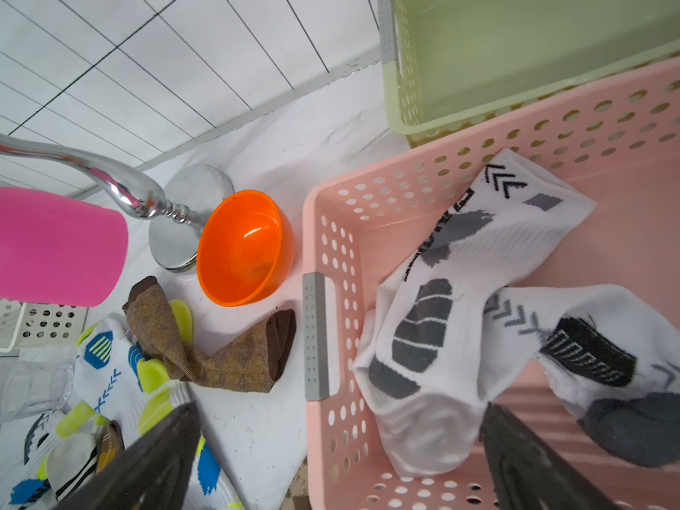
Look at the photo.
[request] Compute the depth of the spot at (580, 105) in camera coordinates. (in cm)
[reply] 16.4cm
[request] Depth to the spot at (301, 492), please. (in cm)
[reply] 24.9cm
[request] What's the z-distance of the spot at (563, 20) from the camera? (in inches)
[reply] 9.8in
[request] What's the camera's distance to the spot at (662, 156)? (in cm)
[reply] 19.8cm
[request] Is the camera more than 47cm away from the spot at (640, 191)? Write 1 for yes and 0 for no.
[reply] 0
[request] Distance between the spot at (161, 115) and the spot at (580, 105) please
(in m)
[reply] 0.528m
